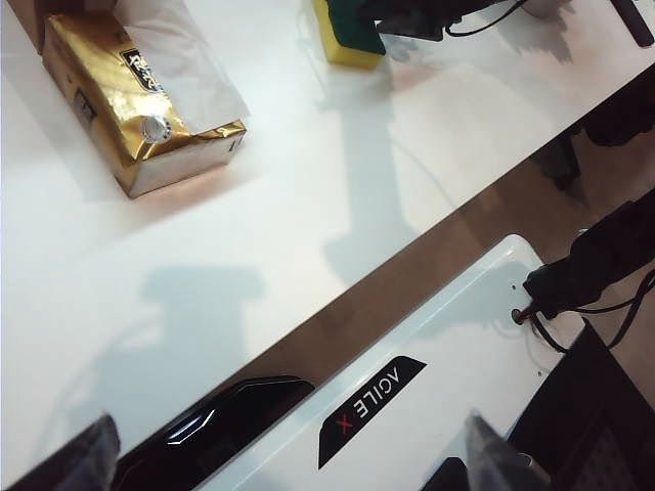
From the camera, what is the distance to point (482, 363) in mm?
510

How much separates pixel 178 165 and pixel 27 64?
15.0 centimetres

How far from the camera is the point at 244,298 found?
0.40 metres

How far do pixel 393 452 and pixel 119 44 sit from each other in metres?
0.41

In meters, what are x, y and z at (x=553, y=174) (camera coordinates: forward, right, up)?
(2.134, 0.991, 0.331)

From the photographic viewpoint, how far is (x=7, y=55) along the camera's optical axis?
37.6cm

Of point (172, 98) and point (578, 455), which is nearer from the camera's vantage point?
point (172, 98)

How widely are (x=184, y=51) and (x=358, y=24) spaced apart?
254mm

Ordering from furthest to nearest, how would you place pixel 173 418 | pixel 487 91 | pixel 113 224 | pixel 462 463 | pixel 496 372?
1. pixel 487 91
2. pixel 496 372
3. pixel 462 463
4. pixel 113 224
5. pixel 173 418

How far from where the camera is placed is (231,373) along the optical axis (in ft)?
1.23

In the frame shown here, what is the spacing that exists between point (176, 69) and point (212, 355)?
0.765 feet

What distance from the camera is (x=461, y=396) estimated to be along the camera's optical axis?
0.48m

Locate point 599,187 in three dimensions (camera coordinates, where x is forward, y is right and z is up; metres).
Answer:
(2.289, 1.288, 0.290)

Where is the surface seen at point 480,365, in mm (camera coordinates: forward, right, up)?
(508, 157, -130)

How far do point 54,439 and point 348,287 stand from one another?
0.26 m

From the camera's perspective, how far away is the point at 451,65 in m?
0.68

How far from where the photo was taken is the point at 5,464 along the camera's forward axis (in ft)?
0.95

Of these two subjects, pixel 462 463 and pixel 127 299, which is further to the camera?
pixel 462 463

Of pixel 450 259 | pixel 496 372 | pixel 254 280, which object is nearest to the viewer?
pixel 254 280

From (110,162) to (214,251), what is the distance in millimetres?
108

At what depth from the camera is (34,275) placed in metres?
0.33

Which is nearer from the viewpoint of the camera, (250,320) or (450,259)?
(250,320)

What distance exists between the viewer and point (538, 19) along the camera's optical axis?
86.6cm
